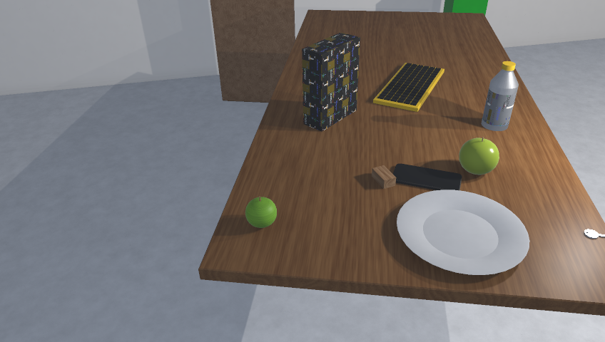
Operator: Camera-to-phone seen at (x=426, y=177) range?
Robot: 106 cm
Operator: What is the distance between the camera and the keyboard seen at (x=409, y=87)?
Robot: 143 cm
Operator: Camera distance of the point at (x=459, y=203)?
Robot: 98 cm
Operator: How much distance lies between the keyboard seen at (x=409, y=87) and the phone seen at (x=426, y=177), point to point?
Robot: 45 cm
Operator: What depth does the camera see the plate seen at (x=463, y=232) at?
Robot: 92 cm
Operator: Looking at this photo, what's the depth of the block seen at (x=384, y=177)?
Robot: 104 cm
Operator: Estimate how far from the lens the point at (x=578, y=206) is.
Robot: 98 cm
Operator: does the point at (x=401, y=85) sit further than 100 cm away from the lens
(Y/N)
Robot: Y
